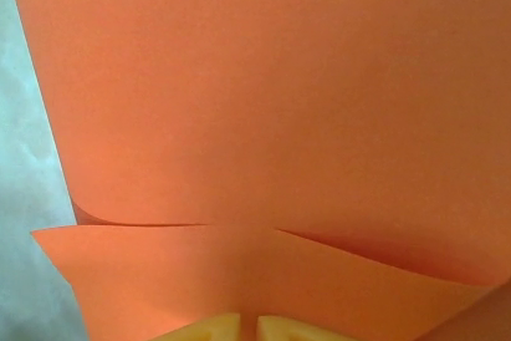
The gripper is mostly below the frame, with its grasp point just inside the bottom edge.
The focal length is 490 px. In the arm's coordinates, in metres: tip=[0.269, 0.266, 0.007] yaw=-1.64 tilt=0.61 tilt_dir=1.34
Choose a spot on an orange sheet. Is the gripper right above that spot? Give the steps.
Orange sheet: pixel (296, 49)
Spot straight below the gripper: (255, 335)
Offset right in the picture ≈ 0.008 m
Offset up in the picture ≈ 0.055 m
Picture right, in the arm's axes = (cos(yaw), sin(yaw)) = (cos(-1.64), sin(-1.64)) = (-0.069, -0.998)
Picture up, in the arm's axes = (-sin(yaw), cos(yaw)) = (0.998, -0.069)
Move = offset right · picture right + offset up · picture up = 0.008 · (-0.069, -0.998) + 0.055 · (0.998, -0.069) = (0.054, -0.012) m
Target = tip + move = (0.269, 0.266) + (0.054, -0.012) = (0.323, 0.254) m
Length of the move = √(0.054² + (-0.012)²) = 0.055 m
Lined up (within 0.02 m)? 0.055 ≥ 0.02, so no
